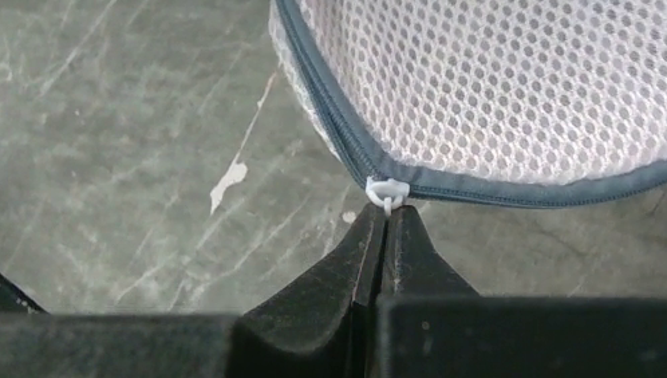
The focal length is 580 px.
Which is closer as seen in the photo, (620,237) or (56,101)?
(620,237)

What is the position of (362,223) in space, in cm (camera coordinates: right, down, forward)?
(0.7, 0.7, 12.8)

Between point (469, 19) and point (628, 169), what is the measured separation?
58mm

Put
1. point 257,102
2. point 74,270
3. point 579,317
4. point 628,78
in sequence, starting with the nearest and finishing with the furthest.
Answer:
point 579,317 < point 628,78 < point 257,102 < point 74,270

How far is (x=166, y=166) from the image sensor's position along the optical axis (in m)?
0.37

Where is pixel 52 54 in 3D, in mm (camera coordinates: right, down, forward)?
(-205, -101, 454)

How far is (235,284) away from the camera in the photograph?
322 mm

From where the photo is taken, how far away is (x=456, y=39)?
15.2 cm

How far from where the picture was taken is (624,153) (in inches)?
5.44

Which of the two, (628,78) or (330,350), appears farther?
(628,78)

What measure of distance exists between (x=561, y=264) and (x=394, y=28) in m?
0.14

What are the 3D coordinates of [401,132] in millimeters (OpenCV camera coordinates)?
(18, -15, 149)

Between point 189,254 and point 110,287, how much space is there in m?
0.06

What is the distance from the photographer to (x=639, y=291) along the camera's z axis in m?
0.22

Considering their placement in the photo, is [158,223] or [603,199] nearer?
[603,199]

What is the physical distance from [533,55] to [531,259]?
0.12m

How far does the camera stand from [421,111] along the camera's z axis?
150 millimetres

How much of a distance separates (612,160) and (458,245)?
128mm

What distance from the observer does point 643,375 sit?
30 millimetres

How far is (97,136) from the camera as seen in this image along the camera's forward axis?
1.336ft

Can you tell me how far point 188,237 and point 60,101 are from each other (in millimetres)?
168

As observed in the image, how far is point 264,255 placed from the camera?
31.7 centimetres

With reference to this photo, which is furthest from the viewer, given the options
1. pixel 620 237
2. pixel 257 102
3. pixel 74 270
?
pixel 74 270
